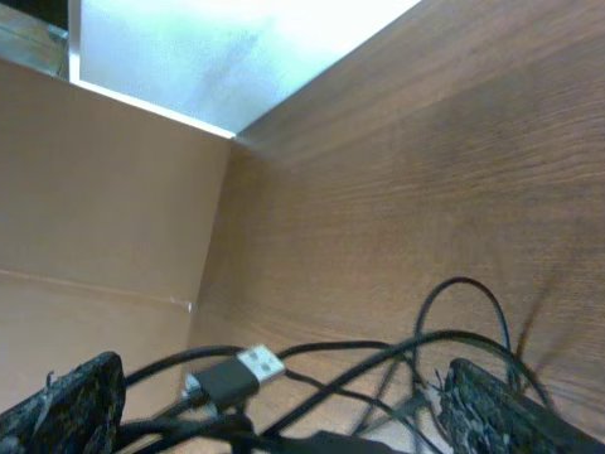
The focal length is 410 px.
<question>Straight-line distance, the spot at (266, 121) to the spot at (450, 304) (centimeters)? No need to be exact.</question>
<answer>60</answer>
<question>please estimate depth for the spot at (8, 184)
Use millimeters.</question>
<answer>772</answer>
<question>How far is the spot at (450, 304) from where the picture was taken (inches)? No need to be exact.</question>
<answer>13</answer>
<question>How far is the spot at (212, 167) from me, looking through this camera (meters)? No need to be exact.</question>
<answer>0.97</answer>
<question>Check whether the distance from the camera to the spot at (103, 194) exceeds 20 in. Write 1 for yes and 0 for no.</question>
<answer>1</answer>
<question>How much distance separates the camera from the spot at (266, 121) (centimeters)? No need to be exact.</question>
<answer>83</answer>
